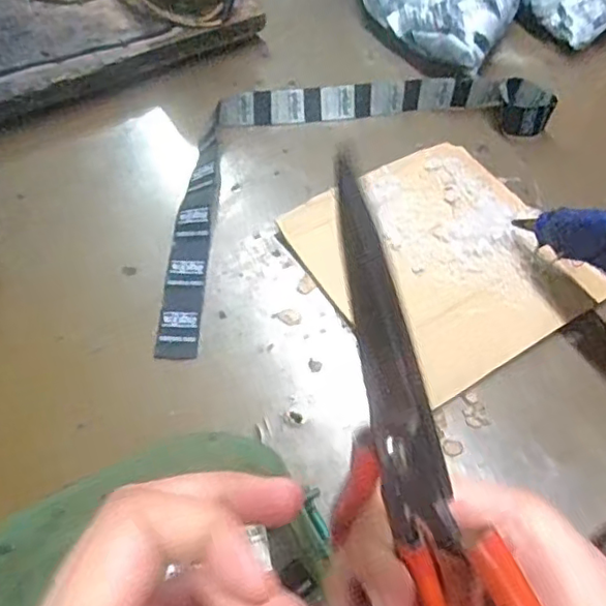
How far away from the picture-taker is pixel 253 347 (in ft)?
1.162

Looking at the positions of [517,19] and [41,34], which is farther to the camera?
[517,19]

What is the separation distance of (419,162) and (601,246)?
14.2cm

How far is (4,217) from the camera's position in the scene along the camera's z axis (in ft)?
1.271

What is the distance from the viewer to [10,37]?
1.473ft

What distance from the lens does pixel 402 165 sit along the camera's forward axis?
1.412 feet

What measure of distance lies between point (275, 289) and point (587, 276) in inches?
7.73

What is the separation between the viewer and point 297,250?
0.388 meters

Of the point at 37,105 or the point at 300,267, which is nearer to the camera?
the point at 300,267

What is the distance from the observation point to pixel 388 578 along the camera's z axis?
0.535ft

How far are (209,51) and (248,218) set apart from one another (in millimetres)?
164

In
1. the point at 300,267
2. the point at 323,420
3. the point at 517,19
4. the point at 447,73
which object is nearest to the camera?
the point at 323,420

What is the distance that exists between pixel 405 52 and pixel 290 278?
24.1 cm

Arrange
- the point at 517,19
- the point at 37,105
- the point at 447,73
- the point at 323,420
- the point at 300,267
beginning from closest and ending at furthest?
the point at 323,420 < the point at 300,267 < the point at 37,105 < the point at 447,73 < the point at 517,19

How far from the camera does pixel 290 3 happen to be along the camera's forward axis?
579mm

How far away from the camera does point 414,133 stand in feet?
1.521

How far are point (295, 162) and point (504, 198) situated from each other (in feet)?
0.480

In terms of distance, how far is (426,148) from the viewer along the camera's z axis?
446 millimetres

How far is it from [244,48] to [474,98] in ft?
0.603

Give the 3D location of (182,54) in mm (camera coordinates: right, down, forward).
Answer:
(-91, -188, 468)

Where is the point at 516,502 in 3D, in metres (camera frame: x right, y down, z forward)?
(0.059, 0.055, 0.170)

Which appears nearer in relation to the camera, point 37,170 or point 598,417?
point 598,417

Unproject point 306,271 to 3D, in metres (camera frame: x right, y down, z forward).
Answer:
(0.002, -0.020, 0.384)
